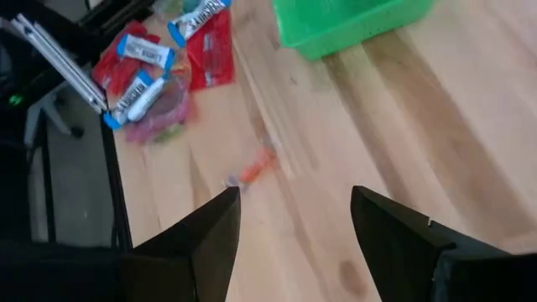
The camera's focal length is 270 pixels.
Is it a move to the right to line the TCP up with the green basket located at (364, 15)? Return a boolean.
true
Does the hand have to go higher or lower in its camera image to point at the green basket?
up
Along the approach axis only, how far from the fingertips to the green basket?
~17.4 cm
